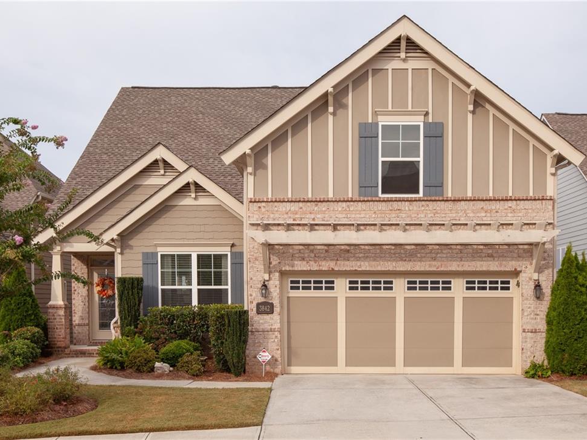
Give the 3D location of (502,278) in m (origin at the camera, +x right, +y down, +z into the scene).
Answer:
(4.90, 1.36, 13.32)

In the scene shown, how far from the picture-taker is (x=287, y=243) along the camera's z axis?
12932mm

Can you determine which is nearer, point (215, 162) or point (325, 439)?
point (325, 439)

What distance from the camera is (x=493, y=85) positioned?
41.4 feet

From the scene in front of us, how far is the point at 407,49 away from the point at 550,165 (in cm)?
420

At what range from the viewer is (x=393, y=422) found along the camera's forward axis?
8.86 m

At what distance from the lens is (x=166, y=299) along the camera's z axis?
15.1 meters

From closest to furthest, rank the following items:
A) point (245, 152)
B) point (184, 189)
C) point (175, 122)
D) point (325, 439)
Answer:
1. point (325, 439)
2. point (245, 152)
3. point (184, 189)
4. point (175, 122)

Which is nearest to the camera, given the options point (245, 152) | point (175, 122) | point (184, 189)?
point (245, 152)

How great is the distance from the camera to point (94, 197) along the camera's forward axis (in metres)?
15.9

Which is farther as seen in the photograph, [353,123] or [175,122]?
[175,122]

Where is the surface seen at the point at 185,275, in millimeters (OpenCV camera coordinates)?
(-2886, 1468, 15263)

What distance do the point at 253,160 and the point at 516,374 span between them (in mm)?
7857

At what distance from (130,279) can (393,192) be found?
695 centimetres

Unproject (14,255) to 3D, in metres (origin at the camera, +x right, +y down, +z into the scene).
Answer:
(-4.12, 0.53, 8.48)

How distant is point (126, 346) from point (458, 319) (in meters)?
7.82

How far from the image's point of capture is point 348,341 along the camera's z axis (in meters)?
13.4

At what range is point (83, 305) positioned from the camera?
55.1 feet

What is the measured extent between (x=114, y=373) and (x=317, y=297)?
16.2 feet

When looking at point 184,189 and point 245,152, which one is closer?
point 245,152

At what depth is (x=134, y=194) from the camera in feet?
54.9

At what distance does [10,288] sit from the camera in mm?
9865

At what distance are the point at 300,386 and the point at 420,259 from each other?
13.1 ft
